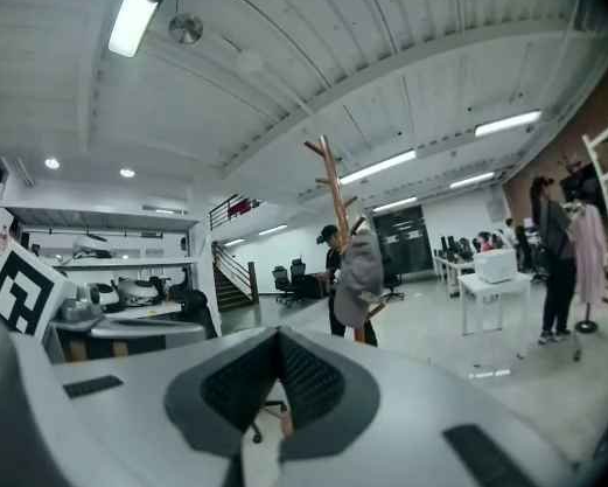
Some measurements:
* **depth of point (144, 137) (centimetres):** 131
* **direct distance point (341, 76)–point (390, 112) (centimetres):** 90
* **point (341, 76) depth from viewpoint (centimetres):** 129
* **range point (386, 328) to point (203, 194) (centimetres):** 343
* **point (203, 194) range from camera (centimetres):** 217
